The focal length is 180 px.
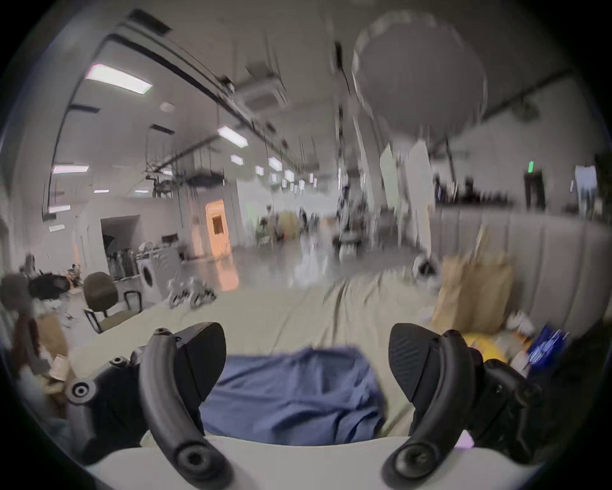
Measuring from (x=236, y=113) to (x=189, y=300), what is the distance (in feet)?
14.387

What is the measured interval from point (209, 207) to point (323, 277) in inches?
263.17

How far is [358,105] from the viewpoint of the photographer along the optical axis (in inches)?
142.97

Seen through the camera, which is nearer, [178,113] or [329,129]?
[178,113]

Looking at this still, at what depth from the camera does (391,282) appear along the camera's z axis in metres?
0.931

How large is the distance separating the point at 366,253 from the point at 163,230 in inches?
294.74

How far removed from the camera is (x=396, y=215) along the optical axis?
374.1 centimetres

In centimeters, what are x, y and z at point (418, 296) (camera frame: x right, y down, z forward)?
(51.8, 23.4, 71.4)

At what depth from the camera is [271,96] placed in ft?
8.648

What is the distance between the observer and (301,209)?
7.403 meters

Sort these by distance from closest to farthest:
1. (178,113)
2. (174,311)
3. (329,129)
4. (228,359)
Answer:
(228,359) < (174,311) < (178,113) < (329,129)

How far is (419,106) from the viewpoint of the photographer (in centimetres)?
73.6

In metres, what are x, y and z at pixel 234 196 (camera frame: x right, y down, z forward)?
(-3.034, -2.080, 7.133)

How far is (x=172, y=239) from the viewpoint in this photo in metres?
6.336

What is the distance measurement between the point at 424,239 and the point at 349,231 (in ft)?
6.584

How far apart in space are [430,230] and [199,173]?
732.4 cm

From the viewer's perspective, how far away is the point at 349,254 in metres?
3.578

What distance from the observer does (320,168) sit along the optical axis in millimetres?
7257

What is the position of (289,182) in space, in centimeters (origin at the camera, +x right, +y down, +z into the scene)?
(-68.2, -266.5, 734.7)

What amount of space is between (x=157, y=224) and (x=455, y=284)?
326.51 inches

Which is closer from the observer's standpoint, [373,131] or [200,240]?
[373,131]

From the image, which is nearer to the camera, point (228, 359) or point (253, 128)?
point (228, 359)

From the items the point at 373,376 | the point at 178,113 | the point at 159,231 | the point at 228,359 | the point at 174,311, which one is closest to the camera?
the point at 373,376
